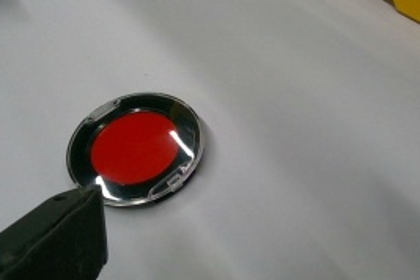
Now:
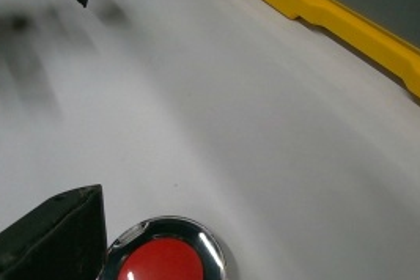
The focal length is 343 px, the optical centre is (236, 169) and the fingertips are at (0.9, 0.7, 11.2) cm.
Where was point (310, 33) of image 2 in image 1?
out of view
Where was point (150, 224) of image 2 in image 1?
[122, 101]
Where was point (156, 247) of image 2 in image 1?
[130, 120]
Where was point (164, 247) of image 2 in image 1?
[138, 120]
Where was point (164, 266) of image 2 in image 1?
[137, 136]
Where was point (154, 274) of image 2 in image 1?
[128, 143]
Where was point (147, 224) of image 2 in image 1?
[118, 101]
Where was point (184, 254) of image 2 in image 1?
[160, 124]
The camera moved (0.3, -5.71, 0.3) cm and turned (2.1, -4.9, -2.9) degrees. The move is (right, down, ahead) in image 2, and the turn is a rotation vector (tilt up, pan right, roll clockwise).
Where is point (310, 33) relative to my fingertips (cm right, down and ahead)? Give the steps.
Match in image 1: out of view, so can't triangulate
Depth by eye ≈ 26.2 cm
Right of the camera = (x - centre x) * depth / focal length = (310 - 236) * 26.2 / 343 = 5.7 cm
Down from the camera = (y - centre y) * depth / focal length = (33 - 169) * 26.2 / 343 = -10.4 cm
From the fingertips = (right, down, depth) - fingertips = (5.7, -10.4, 26.2) - (0.9, 0.7, 11.2) = (4.8, -11.1, 15.0) cm
Between the fingers? no
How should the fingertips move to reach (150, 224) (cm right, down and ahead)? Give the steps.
Match in image 1: (122, 101)
Lens distortion: small
Corrected for the turn = (122, 101) rotated by (-2.1, 4.9, 2.9) degrees = (158, 111)
Parallax in y = 111 - 224 = -113 px
Pixels from centre = 111 - 169 = -58 px
Depth = (focal length * move down - pixels from centre * move ahead) / parallax = (343 * (-5.71) - (-58) * 0.3) / (-113) = (-1958.53 - (-17.4)) / (-113) = -1941.13 / (-113) = 17.2 cm
Right of the camera = (x - centre x) * depth / focal length = (150 - 236) * 17.2 / 343 = -4.3 cm
Down from the camera = (y - centre y) * depth / focal length = (224 - 169) * 17.2 / 343 = 2.8 cm
From the fingertips = (right, down, depth) - fingertips = (-4.3, 2.8, 17.2) - (0.9, 0.7, 11.2) = (-5.2, 2.1, 6.0) cm
Between the fingers? no
